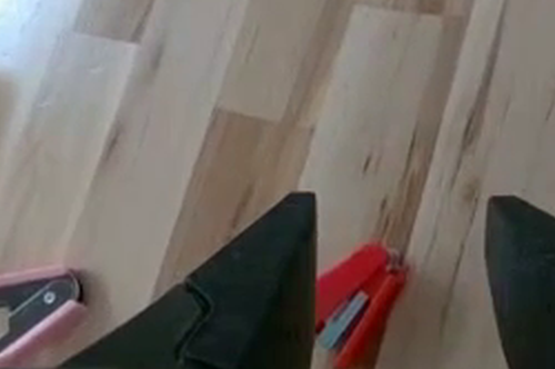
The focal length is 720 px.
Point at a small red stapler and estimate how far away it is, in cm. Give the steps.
Pixel: (360, 287)
Opposite edges: (328, 347), (379, 246)
Size in the image = √((379 - 328)² + (347 - 246)²) = 113 px
Real size ≈ 3.5 cm
Depth = focal length × real size / size in the image = 720 × 3.5 / 113 = 22.3 cm
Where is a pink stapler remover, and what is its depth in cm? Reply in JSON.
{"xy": [38, 294], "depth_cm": 26.7}
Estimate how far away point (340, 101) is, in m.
0.260
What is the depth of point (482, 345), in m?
0.220
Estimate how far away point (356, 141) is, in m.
0.254
